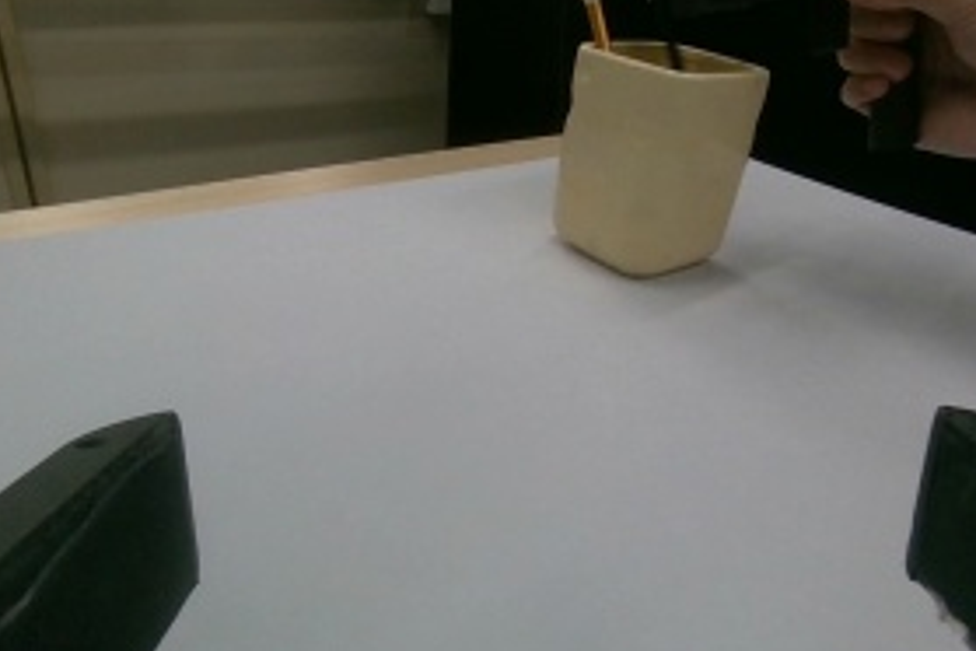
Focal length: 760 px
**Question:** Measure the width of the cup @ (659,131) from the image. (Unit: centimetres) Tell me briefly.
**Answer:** I'd say 9.9 cm.

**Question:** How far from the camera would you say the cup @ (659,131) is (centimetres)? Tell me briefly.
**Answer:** I'd say 37.4 cm.

